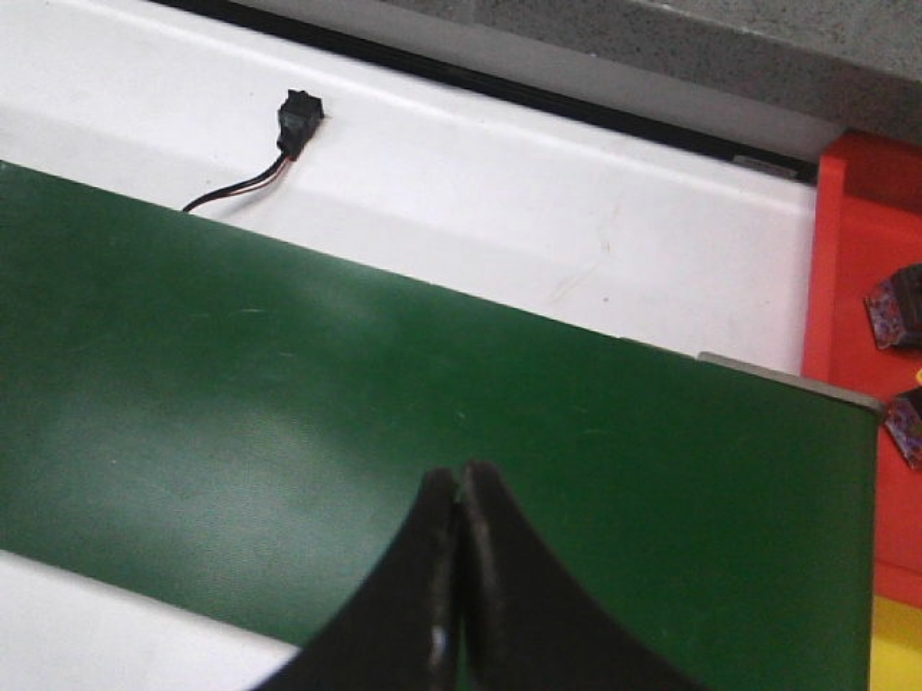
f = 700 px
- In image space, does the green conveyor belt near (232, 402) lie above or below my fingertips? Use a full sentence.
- In the picture, the green conveyor belt near (232, 402) is above the fingertips.
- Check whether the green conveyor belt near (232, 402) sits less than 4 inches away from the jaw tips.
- nope
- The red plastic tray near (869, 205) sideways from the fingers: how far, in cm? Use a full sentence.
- Compared with the fingertips, the red plastic tray near (869, 205) sits off to the side by 23.8 centimetres to the right.
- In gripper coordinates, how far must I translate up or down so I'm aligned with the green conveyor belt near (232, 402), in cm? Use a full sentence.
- The up/down offset of the green conveyor belt near (232, 402) from the tool axis, in the gripper's own frame, is 5.2 centimetres down.
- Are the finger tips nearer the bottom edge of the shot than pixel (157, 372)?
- Yep.
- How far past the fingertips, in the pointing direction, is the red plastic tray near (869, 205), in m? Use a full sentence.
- The approach depth from the fingertips to the red plastic tray near (869, 205) is about 0.310 metres.
